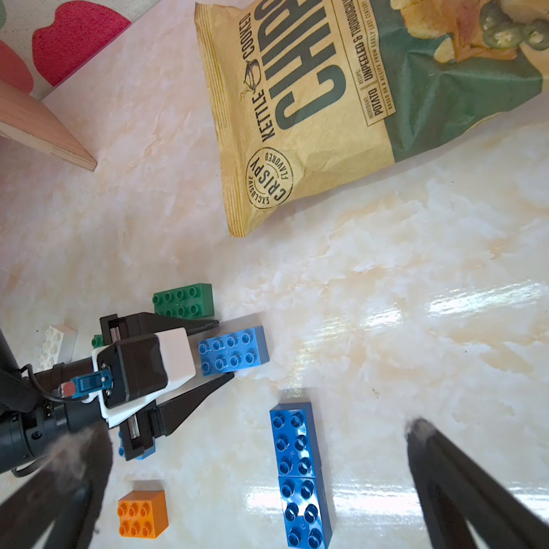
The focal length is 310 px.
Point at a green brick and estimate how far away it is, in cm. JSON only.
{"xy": [188, 302], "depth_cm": 31.3}
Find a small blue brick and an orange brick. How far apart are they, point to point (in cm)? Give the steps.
Small blue brick: pixel (234, 351), depth: about 27.2 cm
Orange brick: pixel (142, 513), depth: about 30.7 cm
Difference across the image: about 18.6 cm
Depth difference = 30.7 - 27.2 = 3.5 cm
Total distance = sqrt(difference across the image^2 + depth difference^2) = sqrt(18.6^2 + 3.5^2) = 18.9 cm
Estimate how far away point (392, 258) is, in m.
0.251
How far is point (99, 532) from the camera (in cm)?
35.4
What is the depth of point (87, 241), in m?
0.421
